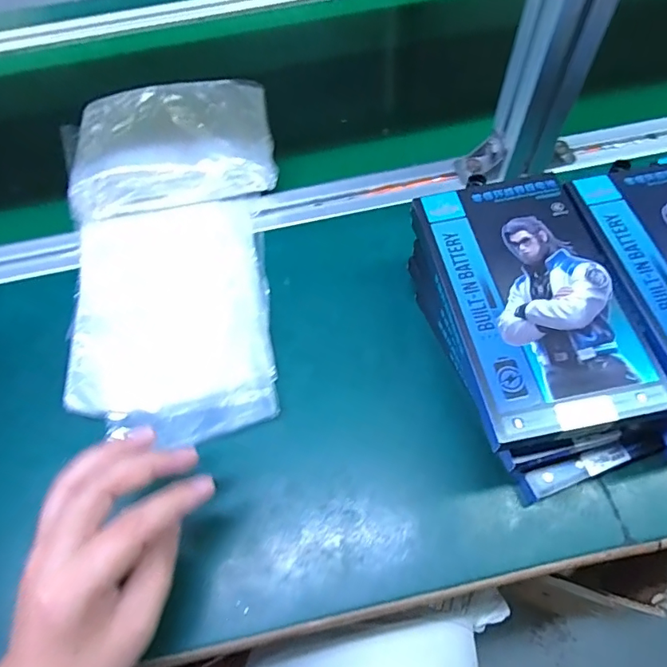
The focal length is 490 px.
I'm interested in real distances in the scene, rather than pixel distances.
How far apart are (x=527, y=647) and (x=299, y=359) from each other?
864mm

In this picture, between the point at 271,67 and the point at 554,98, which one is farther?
the point at 271,67

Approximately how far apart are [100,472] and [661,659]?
0.982m

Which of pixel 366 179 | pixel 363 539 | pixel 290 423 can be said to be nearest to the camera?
pixel 363 539

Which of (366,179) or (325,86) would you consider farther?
(325,86)

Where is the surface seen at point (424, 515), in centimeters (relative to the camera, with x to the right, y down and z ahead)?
(5.7, 11.5, 31.0)

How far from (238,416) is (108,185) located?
22.9 cm

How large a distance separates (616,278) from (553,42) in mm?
167

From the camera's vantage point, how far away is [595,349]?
261mm

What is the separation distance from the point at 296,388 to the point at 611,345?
199mm

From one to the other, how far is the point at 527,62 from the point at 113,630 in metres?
0.435

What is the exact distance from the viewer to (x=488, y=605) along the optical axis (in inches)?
17.40

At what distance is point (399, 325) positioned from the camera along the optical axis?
369mm

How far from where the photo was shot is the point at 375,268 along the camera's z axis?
1.296 feet

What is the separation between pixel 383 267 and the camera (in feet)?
1.293

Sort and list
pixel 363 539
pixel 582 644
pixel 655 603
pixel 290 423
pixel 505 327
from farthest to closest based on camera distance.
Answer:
pixel 582 644 > pixel 655 603 > pixel 290 423 > pixel 363 539 > pixel 505 327

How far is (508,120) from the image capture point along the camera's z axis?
1.313 ft

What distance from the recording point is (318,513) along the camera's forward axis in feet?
1.035

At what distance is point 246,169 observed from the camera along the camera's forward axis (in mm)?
416

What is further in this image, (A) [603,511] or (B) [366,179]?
(B) [366,179]

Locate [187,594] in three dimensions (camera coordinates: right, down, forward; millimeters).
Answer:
(-88, 158, 295)

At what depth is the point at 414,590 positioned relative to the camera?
287 millimetres

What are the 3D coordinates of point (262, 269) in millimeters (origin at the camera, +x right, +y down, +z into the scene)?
(-58, -52, 399)
